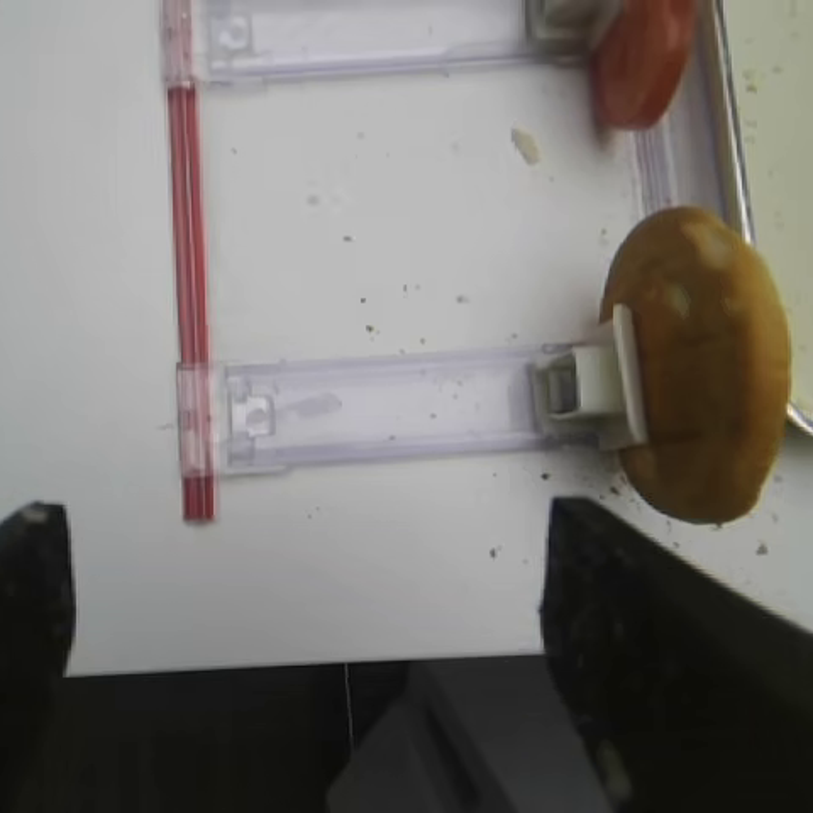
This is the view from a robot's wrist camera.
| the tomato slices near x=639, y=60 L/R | Right |
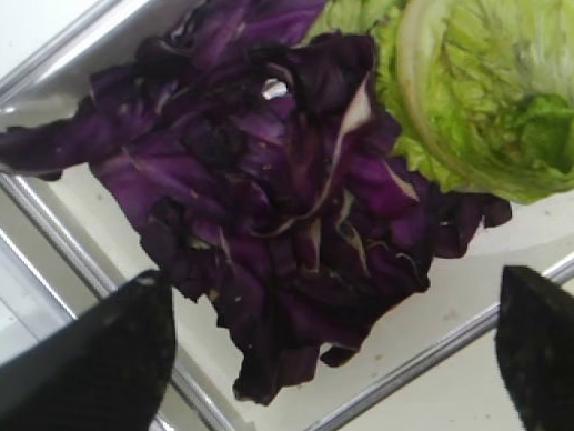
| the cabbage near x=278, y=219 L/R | Left |
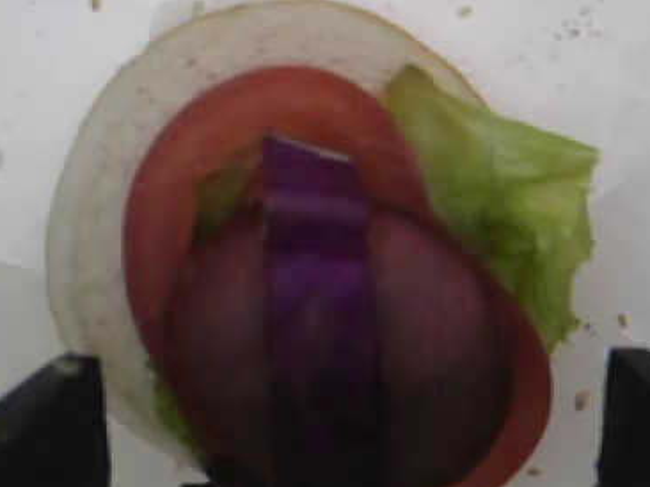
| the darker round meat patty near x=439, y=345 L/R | Right |
